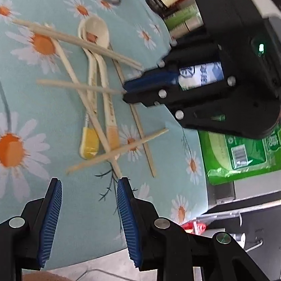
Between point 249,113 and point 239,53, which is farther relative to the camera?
point 249,113

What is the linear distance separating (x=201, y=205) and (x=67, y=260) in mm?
268

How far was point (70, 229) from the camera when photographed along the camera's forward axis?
0.137 meters

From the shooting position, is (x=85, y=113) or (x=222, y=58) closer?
(x=222, y=58)

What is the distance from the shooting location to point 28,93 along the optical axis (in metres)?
0.136

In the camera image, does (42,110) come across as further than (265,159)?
No

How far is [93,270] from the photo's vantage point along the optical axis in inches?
42.63

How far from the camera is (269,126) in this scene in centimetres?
12.3

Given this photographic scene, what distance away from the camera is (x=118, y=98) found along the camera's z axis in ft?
0.740

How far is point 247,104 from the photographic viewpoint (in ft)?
0.447

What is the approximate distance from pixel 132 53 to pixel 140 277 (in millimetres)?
1600

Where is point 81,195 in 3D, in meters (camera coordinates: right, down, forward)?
(-0.045, 0.044, 0.153)

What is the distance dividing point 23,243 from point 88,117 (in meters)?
0.125

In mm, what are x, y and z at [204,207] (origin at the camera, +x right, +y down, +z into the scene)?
(120, 118, 351)

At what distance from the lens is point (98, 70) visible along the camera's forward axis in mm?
200

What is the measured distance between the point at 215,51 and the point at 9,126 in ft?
0.591

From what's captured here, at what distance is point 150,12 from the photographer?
0.439 metres

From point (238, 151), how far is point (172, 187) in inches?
7.10

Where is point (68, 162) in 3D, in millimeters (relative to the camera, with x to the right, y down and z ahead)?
(-54, 17, 152)

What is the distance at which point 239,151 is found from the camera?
36.7 centimetres

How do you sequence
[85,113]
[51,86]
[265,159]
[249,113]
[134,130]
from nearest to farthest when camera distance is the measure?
1. [249,113]
2. [51,86]
3. [85,113]
4. [134,130]
5. [265,159]

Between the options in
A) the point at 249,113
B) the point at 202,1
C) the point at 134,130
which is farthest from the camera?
the point at 134,130

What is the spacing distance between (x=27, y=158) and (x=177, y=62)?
0.516 ft
